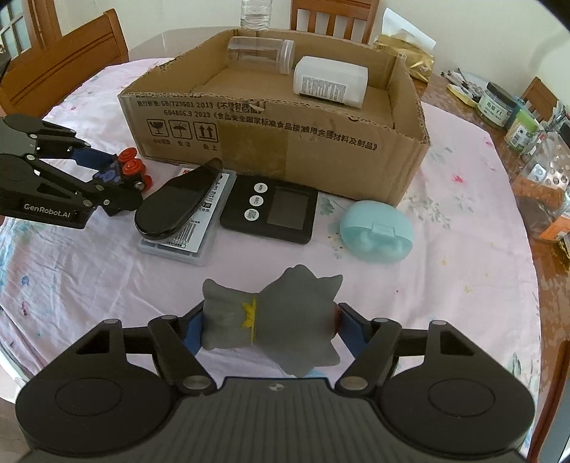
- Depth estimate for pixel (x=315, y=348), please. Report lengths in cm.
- 11.5 centimeters.
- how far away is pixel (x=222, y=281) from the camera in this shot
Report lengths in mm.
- 177 millimeters.
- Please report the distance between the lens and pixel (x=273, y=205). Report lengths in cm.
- 20.2 centimeters.
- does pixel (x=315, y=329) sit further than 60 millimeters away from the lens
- Yes.
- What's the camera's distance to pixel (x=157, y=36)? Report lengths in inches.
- 20.2 inches.
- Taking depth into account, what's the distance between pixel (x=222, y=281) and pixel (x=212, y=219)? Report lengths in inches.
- 1.8 inches.
